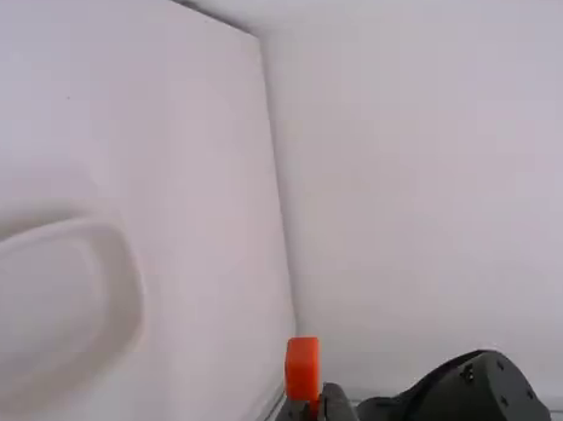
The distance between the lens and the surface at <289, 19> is 87.4cm.
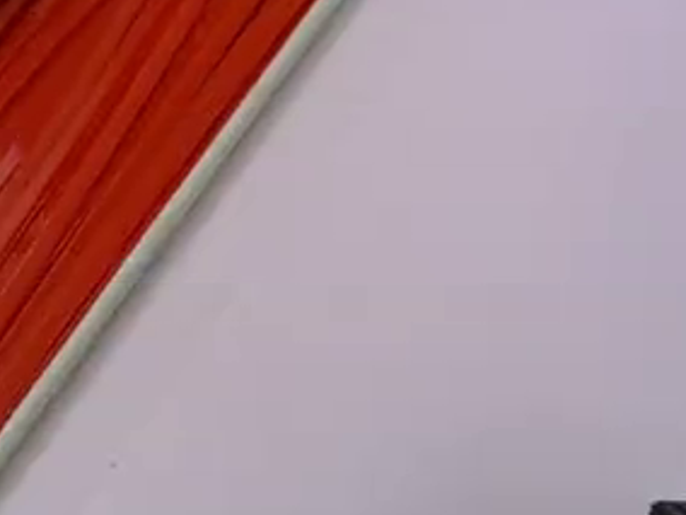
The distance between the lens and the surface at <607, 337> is 24.0cm.
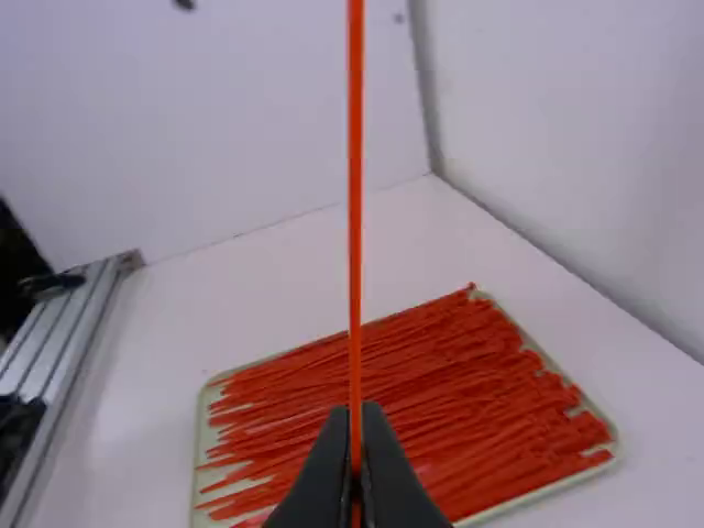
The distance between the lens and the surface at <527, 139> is 60.6cm.
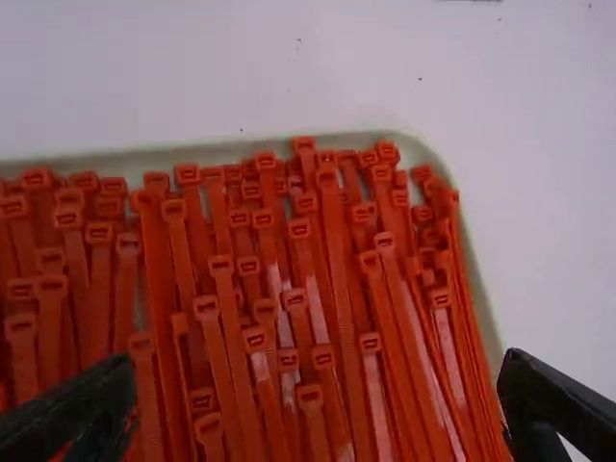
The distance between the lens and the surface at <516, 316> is 19.0cm.
